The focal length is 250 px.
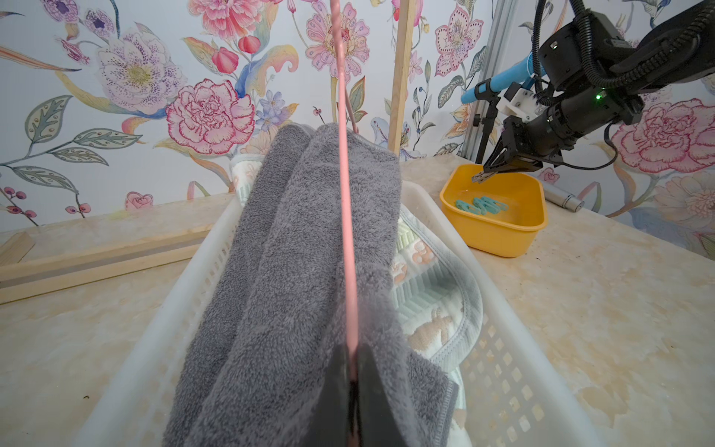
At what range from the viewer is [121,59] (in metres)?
0.401

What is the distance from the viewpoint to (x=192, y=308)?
0.202 m

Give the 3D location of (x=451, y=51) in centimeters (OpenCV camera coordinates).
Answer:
(26.6, -42.6, 68.2)

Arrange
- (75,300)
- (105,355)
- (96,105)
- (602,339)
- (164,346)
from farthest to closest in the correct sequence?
(96,105)
(75,300)
(602,339)
(105,355)
(164,346)

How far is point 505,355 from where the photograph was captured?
0.589 ft

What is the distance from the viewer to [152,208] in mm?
502

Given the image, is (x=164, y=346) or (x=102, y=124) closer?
(x=164, y=346)

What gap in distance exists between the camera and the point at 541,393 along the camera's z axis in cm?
15.3

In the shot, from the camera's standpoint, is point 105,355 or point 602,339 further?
point 602,339

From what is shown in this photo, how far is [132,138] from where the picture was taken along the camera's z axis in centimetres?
45.0

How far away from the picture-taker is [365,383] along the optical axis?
0.074 meters

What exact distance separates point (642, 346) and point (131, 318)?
1.972 feet

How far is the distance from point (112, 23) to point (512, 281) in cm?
70.7

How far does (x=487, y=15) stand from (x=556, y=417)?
2.839 ft

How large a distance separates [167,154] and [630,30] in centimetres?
94.8

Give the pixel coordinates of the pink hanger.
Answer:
(344,174)

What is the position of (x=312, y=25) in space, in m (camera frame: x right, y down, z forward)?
(-0.083, -0.364, 0.504)

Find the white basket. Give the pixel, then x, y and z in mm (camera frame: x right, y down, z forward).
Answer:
(514, 348), at (112, 85, 175)

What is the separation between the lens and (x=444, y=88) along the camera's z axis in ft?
2.381
